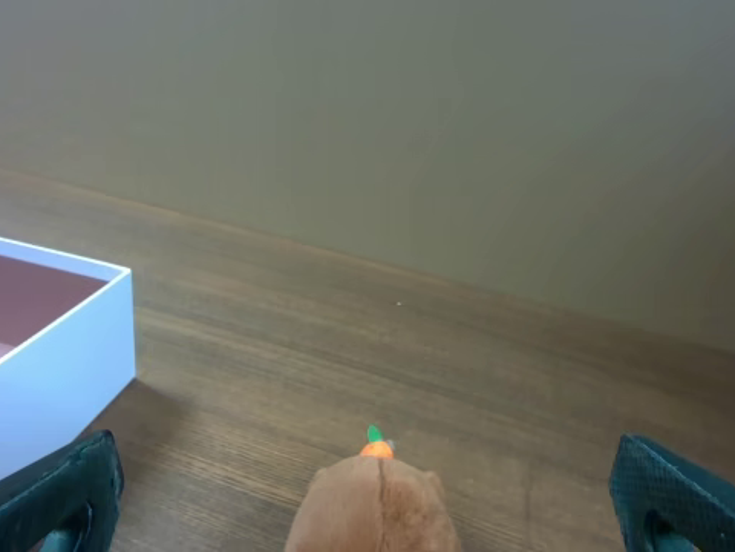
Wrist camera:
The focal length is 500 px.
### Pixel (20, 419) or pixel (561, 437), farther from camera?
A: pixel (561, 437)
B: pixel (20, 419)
A

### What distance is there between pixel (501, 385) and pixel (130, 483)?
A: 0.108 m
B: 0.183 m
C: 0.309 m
C

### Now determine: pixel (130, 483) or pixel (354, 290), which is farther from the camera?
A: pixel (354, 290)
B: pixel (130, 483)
A

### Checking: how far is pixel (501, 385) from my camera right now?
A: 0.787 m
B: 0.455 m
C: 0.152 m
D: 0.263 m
B

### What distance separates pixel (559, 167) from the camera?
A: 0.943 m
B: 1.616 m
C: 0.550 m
C

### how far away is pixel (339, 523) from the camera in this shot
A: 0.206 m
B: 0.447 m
A

